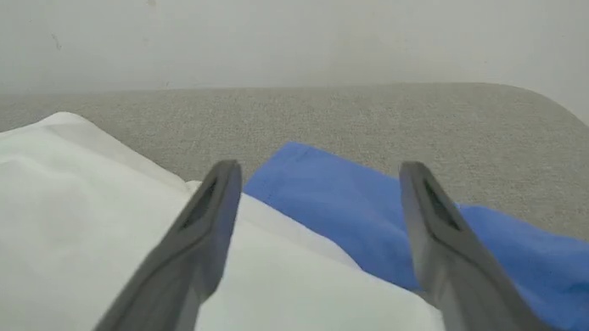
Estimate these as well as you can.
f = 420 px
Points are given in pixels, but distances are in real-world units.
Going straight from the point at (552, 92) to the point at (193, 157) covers 55.7 centimeters.
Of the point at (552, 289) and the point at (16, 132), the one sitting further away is the point at (16, 132).
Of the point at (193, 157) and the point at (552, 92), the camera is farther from the point at (552, 92).
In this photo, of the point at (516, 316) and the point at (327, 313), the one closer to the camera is the point at (516, 316).
